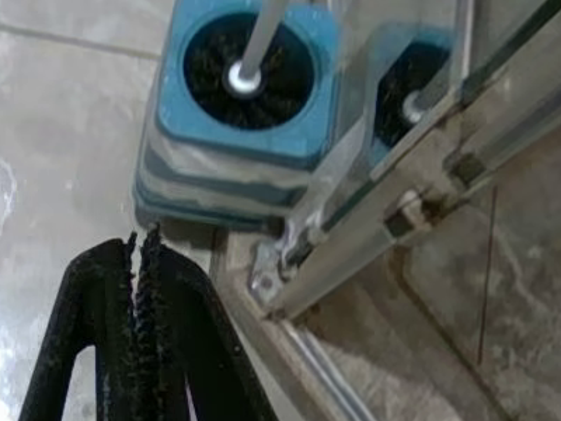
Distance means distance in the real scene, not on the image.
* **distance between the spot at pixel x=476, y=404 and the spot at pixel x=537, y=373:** 4.9 cm
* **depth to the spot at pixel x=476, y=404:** 68.6 cm
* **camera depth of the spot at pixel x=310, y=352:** 64.2 cm
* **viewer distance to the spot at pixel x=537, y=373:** 70.0 cm
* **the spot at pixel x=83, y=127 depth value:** 70.3 cm
